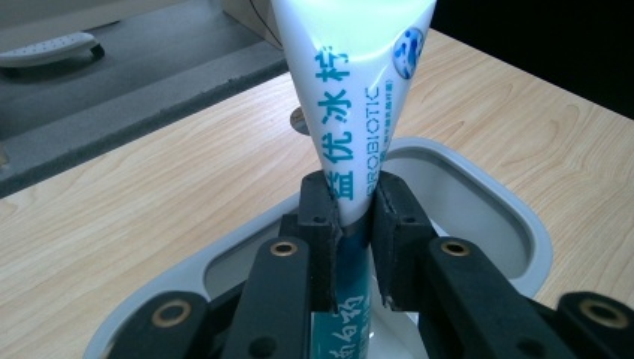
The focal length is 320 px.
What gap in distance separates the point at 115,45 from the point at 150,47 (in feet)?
0.560

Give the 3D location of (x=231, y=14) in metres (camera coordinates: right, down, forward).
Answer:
(-0.464, -0.905, 1.769)

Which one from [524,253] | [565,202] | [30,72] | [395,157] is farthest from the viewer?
[30,72]

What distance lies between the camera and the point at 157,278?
0.088 m

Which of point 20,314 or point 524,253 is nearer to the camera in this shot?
point 524,253

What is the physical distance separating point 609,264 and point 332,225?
258 mm

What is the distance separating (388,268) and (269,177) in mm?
204

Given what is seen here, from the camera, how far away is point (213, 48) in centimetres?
156.3

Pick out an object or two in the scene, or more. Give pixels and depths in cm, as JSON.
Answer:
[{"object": "white holder cup", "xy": [479, 192], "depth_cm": 13.4}, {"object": "toothpaste tube", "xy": [352, 112], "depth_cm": 8.0}]

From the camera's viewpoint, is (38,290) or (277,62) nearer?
(38,290)

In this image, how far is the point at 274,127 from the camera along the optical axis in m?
0.315

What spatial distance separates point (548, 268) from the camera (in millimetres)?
108

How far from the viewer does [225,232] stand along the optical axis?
0.240 metres

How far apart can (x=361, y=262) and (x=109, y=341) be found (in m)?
0.076

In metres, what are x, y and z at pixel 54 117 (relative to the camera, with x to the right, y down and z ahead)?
(-1.002, -0.236, 1.231)

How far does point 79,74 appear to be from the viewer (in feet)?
4.636

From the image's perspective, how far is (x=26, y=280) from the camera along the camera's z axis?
0.216 m

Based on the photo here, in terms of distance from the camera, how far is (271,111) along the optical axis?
1.083 ft
